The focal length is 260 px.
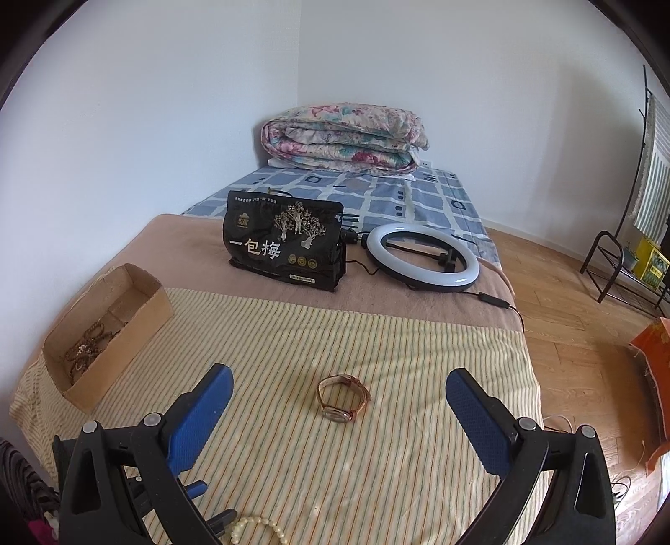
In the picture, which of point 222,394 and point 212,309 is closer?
point 222,394

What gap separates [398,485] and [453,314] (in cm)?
29.6

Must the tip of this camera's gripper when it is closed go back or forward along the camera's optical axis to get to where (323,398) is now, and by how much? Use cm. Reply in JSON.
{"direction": "forward", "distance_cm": 16.5}

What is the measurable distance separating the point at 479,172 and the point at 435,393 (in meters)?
1.508

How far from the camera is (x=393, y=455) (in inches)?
9.56

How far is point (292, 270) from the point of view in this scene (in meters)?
0.439

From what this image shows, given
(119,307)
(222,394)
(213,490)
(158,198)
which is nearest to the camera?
(222,394)

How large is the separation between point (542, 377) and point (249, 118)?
159.5cm

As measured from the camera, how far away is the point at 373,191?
2.948ft

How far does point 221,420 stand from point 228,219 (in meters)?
0.354

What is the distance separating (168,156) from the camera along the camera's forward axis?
61.1 centimetres

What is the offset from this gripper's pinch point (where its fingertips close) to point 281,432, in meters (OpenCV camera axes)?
(-0.064, 0.126, 0.130)

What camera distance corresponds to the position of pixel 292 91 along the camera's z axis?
1.180 metres

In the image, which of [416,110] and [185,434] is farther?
[416,110]

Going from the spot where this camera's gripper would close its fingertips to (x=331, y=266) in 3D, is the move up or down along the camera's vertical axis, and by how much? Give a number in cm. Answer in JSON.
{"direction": "up", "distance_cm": 7.6}

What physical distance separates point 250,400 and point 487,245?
0.699 metres

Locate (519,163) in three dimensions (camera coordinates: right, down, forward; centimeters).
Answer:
(113.1, -78.9, 114.4)

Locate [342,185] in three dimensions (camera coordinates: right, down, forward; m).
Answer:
(0.022, -0.404, 0.928)

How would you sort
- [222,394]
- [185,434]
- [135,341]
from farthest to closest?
[135,341]
[222,394]
[185,434]

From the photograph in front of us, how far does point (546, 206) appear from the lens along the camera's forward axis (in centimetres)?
123.4

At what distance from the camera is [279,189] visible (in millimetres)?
871

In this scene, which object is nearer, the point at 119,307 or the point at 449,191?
the point at 119,307

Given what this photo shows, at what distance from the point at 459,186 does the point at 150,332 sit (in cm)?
130.7

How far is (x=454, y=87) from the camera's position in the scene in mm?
1003

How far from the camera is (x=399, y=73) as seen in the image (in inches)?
40.88

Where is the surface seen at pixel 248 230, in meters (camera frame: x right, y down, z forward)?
(-0.161, -0.111, 0.445)

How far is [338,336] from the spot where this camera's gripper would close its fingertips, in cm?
24.2
